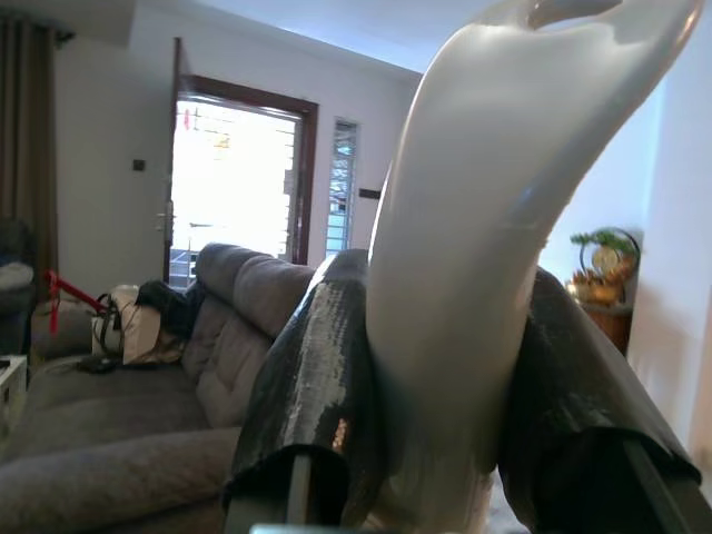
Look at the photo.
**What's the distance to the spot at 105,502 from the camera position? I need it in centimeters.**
85 cm

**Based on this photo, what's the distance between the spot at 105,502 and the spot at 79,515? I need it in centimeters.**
4 cm

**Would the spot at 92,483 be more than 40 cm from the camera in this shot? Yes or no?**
yes

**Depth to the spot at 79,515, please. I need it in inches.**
33 in

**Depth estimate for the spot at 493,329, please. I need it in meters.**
0.06 m

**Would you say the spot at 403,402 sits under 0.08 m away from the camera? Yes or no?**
yes

